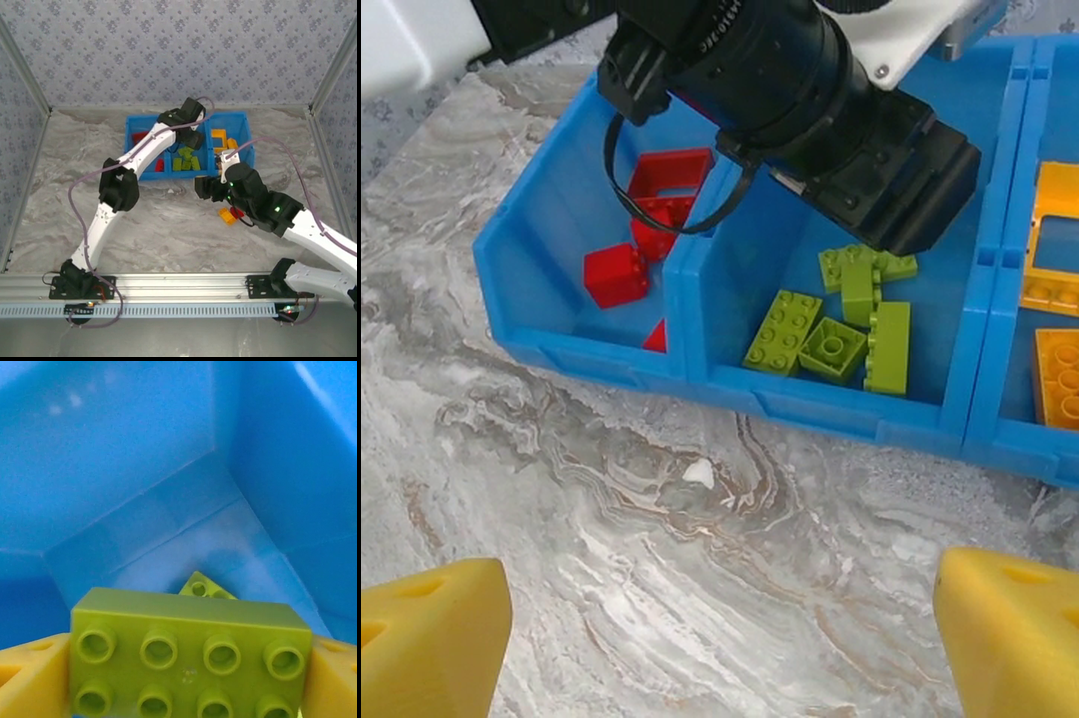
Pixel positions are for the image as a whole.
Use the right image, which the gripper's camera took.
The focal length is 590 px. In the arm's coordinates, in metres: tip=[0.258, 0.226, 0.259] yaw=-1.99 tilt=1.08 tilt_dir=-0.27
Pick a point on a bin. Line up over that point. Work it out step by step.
Bin: at (831, 412)
Where the gripper would land: (853, 707)
Error right in the image ≈ 0.013 m (measured in the arm's xy plane; from this camera angle, the point appears left of the landing spot)
Error up in the image ≈ 0.134 m
Image right, in the arm's axes = (cos(yaw), sin(yaw)) = (cos(-1.99), sin(-1.99)) = (-0.407, -0.913)
Image up, in the arm's axes = (-sin(yaw), cos(yaw)) = (0.913, -0.407)
Move = error right × image right + error up × image up = 0.013 × (-0.407, -0.913) + 0.134 × (0.913, -0.407) = (0.117, -0.066) m
New position = tip + move = (0.258, 0.226) + (0.117, -0.066) = (0.375, 0.160) m
Distance to move = √(0.117² + (-0.066)²) = 0.134 m
Lined up to begin with (within 0.02 m)? 0.134 ≥ 0.02, so no
